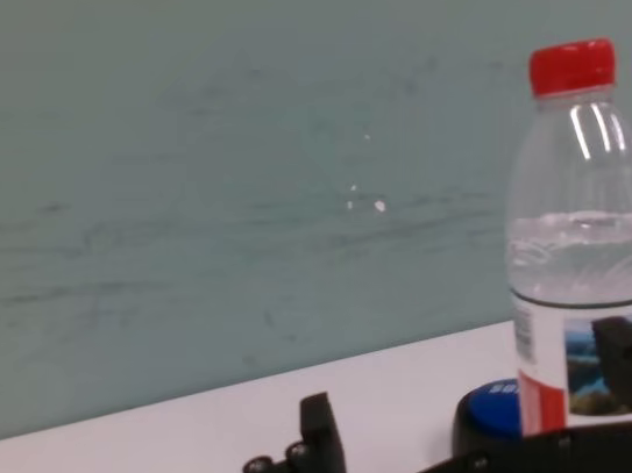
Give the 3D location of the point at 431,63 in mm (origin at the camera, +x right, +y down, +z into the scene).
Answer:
(91, -137, 561)

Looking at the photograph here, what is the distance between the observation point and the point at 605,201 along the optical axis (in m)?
0.276

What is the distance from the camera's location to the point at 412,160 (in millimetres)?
571

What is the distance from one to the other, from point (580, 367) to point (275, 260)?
30.3 cm

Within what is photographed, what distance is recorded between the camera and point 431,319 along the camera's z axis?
602 mm

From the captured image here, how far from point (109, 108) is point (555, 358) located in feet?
1.137

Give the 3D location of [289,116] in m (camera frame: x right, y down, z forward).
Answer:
(-0.020, -0.091, 0.533)

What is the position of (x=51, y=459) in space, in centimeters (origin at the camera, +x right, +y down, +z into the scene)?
(-17.7, 15.0, 46.7)

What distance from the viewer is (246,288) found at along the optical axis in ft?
1.791

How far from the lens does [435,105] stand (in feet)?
1.865

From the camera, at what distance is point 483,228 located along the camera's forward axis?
60.2 cm

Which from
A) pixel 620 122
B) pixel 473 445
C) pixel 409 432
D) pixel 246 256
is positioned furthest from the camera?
pixel 246 256

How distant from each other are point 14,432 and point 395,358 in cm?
29.4

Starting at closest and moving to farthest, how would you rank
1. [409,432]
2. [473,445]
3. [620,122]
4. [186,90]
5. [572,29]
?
[620,122]
[473,445]
[409,432]
[186,90]
[572,29]

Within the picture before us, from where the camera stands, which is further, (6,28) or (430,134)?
(430,134)

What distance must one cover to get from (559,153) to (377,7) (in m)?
0.297

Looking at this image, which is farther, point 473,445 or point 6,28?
point 6,28

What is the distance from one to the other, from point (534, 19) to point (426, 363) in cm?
29.3

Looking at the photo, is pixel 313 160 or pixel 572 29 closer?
pixel 313 160

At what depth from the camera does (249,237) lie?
0.539 m

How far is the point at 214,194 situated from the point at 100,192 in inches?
3.21

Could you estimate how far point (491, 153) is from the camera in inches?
23.31

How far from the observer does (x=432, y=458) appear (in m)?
0.415
